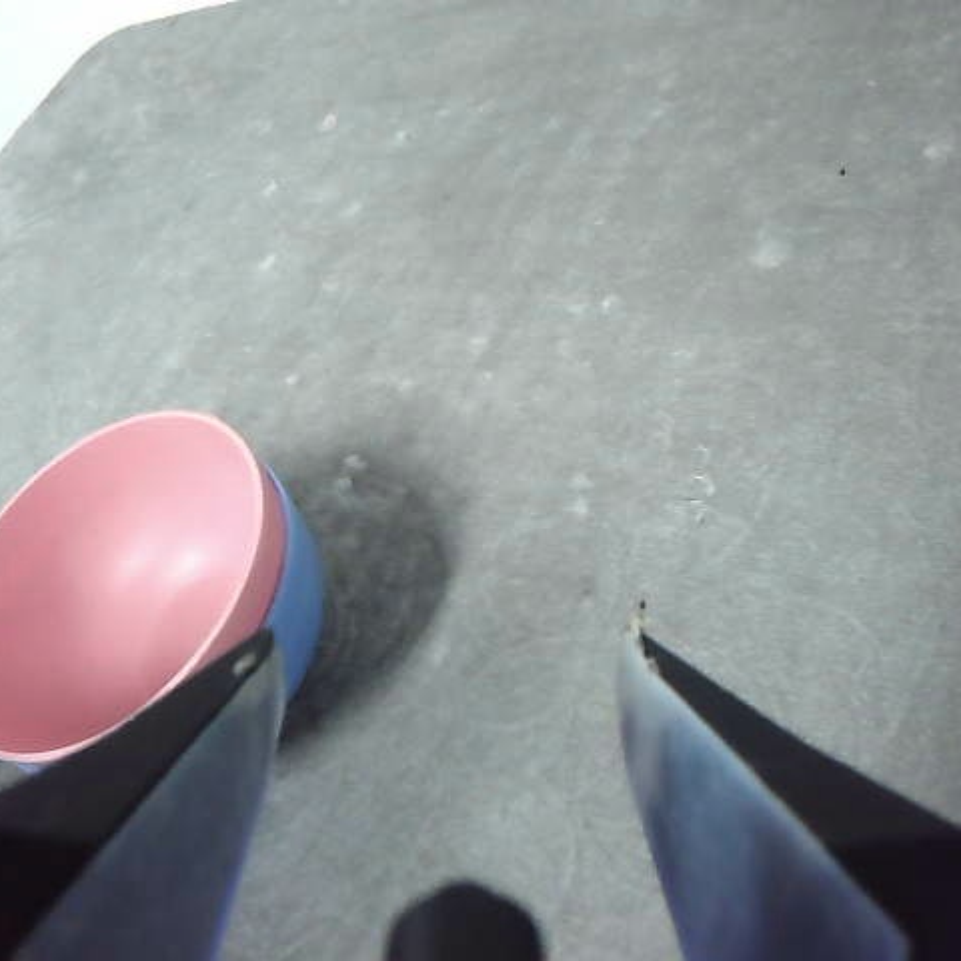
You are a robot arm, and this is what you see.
- range to the blue bowl at pixel x=295, y=619 from gripper tips: 224 millimeters
